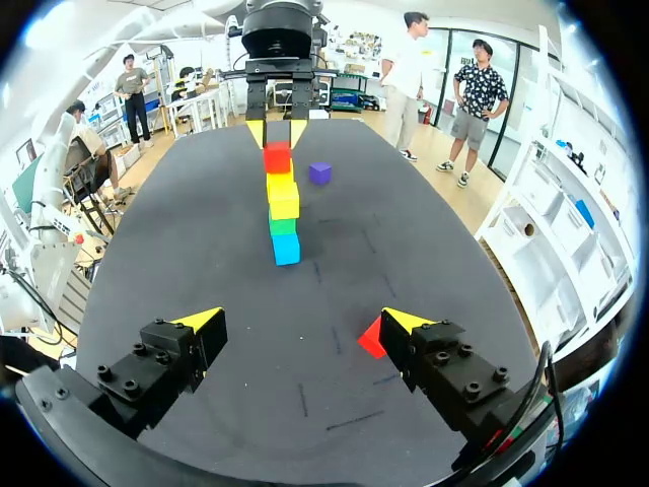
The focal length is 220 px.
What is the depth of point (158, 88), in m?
2.472
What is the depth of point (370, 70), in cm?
317.4
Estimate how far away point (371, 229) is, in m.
0.311
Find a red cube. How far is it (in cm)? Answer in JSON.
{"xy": [276, 151], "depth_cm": 22.9}
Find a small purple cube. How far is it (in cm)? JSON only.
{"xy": [318, 169], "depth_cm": 37.6}
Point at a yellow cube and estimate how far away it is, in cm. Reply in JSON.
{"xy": [282, 195], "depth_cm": 21.9}
